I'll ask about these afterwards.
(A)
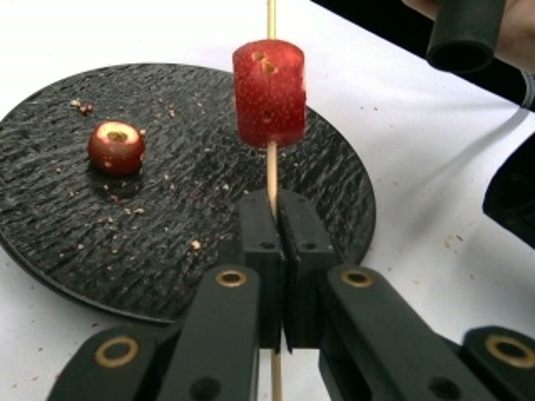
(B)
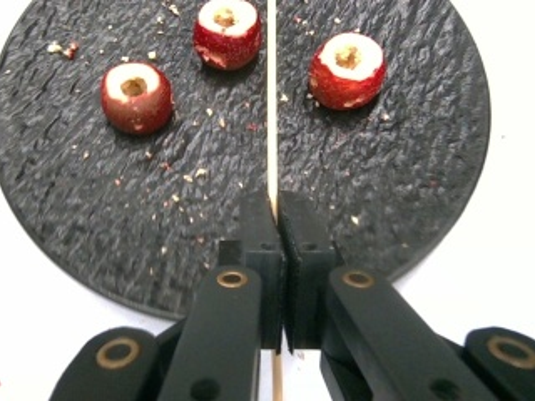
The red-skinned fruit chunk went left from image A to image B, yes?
no
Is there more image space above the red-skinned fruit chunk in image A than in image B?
yes
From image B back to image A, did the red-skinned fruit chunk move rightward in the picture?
no
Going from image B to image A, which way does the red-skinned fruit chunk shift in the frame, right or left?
left
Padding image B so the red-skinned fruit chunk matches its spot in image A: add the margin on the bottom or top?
top
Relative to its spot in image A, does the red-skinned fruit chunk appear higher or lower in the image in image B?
higher
